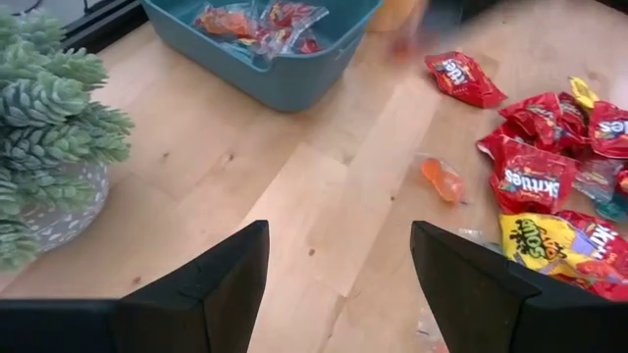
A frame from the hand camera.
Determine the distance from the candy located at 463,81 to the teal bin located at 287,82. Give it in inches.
8.0 in
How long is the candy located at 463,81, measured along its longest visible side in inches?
3.1 in
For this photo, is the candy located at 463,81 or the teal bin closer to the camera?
the teal bin
